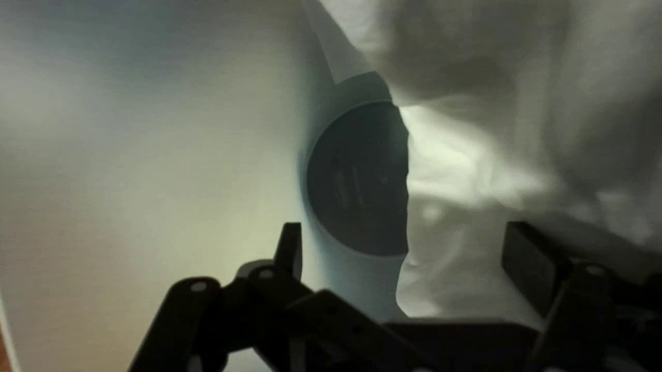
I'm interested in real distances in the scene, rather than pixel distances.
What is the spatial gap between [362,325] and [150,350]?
47 millimetres

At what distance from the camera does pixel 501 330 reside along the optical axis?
92 mm

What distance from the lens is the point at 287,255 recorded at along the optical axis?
129 mm

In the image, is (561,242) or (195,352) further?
(561,242)

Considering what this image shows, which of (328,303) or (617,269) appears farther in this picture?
(617,269)

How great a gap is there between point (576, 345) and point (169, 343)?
3.43 inches

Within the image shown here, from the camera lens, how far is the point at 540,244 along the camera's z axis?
13.5 centimetres

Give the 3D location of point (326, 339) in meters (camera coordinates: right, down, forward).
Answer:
(-0.002, 0.033, 0.083)

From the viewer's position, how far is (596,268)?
116 millimetres

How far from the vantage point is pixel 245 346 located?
0.12 meters

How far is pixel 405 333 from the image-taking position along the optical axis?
9.2 cm

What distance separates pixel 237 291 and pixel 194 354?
3.0 cm

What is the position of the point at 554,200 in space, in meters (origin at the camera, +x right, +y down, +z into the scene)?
(0.082, 0.004, 0.140)

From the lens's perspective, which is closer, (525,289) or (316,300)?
(316,300)

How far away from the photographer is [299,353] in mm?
97

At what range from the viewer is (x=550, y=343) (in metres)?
0.08

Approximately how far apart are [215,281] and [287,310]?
0.094 feet
